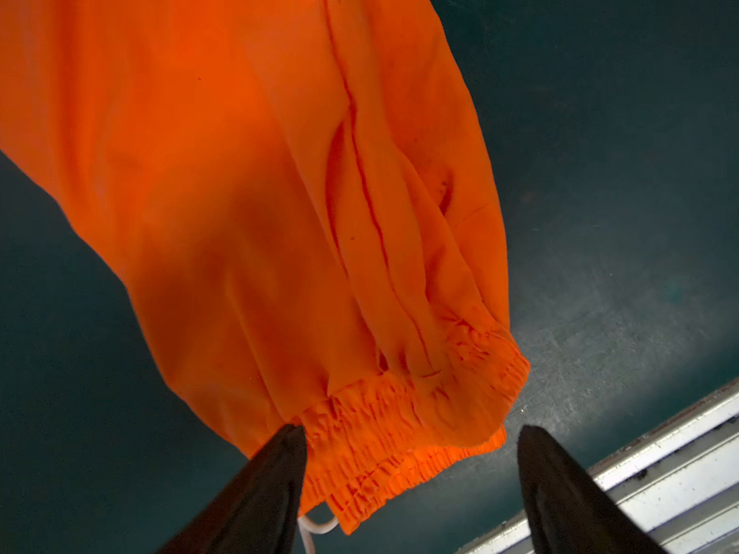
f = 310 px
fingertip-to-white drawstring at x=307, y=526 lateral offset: left 7.6 cm
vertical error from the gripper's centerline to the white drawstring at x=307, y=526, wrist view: down 16.6 cm
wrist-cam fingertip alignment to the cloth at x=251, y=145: left 10.8 cm, then up 6.5 cm
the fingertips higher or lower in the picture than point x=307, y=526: higher
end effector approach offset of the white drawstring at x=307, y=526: 5.9 cm
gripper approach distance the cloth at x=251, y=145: 15.8 cm
